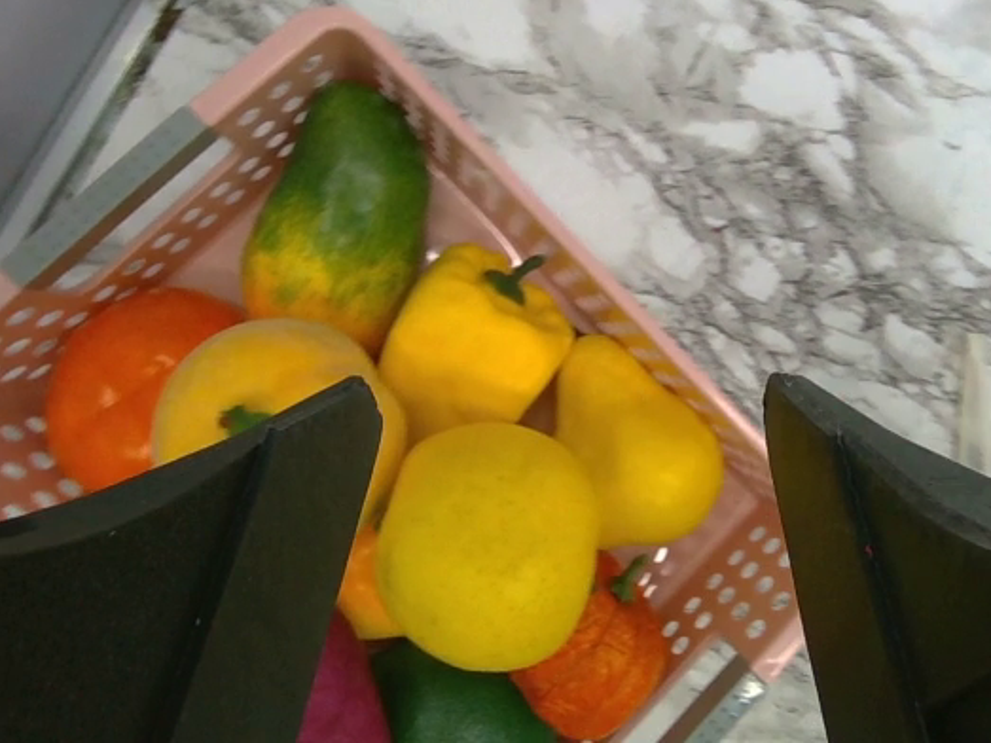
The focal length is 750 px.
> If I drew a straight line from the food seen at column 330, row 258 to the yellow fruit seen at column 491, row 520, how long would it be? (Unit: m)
~0.120 meters.
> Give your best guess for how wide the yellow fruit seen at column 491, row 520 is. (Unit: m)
~0.068 meters.
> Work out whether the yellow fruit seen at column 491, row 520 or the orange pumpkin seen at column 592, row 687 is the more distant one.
The orange pumpkin.
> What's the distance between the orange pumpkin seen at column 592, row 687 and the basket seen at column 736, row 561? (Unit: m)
~0.094 meters.
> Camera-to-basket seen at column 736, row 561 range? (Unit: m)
~0.341 meters.
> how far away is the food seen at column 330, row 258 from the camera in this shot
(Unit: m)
~0.279 meters.
